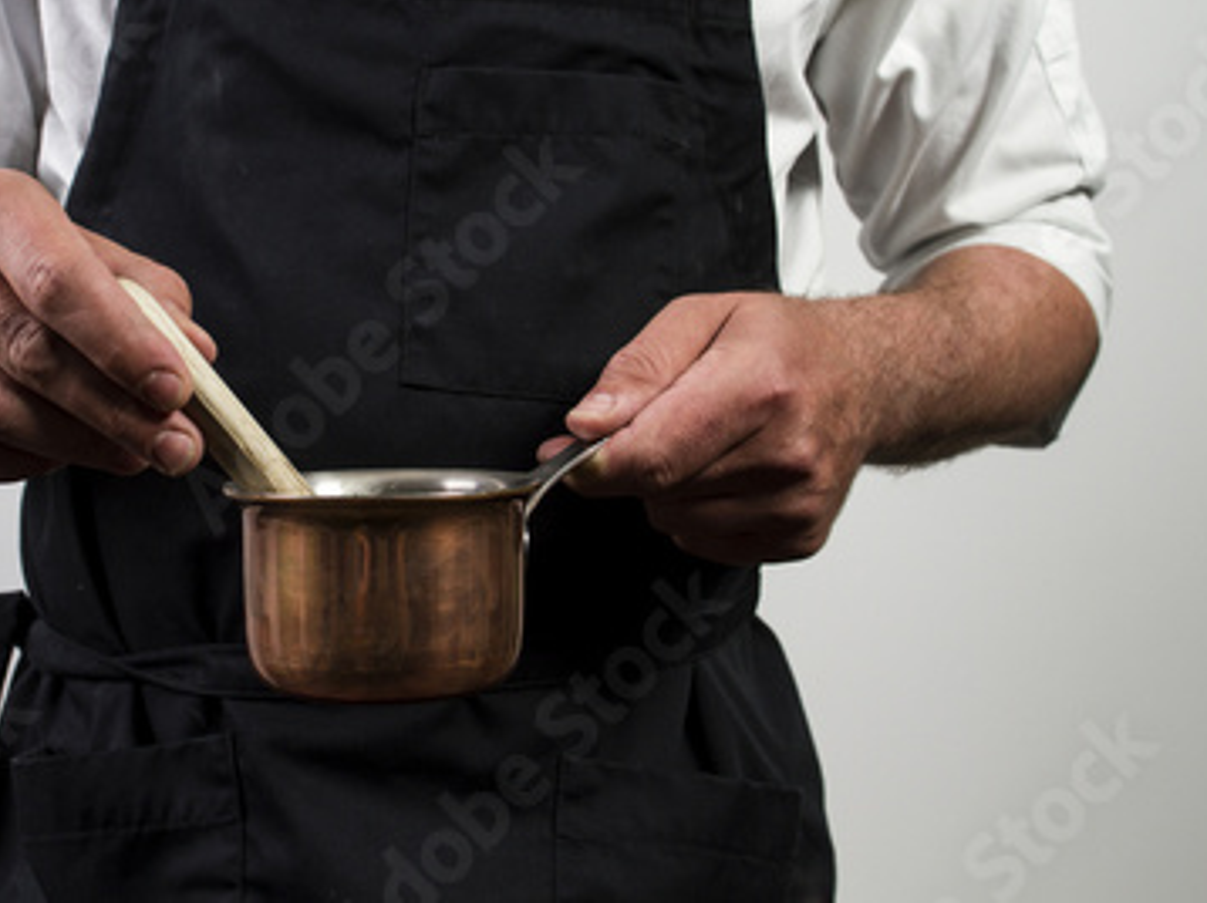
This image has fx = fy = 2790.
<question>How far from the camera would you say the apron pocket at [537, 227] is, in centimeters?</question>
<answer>approximately 127 centimeters</answer>
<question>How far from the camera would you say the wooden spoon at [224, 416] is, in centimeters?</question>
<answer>approximately 110 centimeters</answer>
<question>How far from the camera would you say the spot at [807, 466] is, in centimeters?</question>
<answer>approximately 120 centimeters</answer>
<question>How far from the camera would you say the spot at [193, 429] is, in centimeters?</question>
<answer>approximately 110 centimeters</answer>
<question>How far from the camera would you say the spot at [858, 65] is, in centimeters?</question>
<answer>approximately 145 centimeters</answer>
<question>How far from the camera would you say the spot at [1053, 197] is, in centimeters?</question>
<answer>approximately 148 centimeters</answer>
